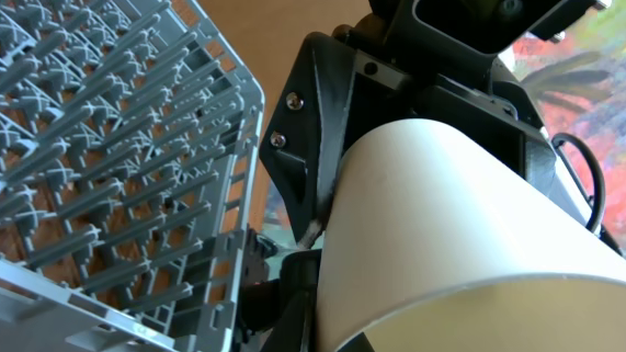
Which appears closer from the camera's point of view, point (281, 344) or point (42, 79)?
point (281, 344)

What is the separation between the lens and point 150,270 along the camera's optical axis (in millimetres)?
405

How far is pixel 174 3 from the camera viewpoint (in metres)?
0.579

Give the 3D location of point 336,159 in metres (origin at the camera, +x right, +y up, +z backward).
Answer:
(0.008, 0.006, -0.122)

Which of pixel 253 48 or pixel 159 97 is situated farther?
pixel 253 48

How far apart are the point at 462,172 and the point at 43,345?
13.01 inches

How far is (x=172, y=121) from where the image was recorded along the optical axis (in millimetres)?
520

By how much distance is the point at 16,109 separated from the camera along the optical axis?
0.345 metres

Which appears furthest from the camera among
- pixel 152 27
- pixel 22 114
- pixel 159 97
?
pixel 152 27

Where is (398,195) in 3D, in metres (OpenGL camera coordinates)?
(0.020, -0.005, -0.084)

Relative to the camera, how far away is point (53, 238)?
33.6 cm

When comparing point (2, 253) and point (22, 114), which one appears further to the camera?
point (22, 114)

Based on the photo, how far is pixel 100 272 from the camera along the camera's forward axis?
336 mm

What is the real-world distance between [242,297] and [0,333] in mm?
262

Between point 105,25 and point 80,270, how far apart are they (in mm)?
331

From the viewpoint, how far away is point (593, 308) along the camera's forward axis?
0.273 ft

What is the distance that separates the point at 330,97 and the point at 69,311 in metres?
0.236

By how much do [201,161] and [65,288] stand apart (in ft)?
0.949

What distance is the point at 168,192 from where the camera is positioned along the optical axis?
18.89 inches

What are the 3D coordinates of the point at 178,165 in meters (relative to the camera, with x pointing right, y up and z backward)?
(-0.194, 0.016, -0.515)

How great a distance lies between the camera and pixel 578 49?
0.872m

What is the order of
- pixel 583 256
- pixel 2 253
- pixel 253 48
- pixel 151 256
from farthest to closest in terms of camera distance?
pixel 253 48 > pixel 151 256 > pixel 2 253 > pixel 583 256

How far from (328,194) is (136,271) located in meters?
0.288
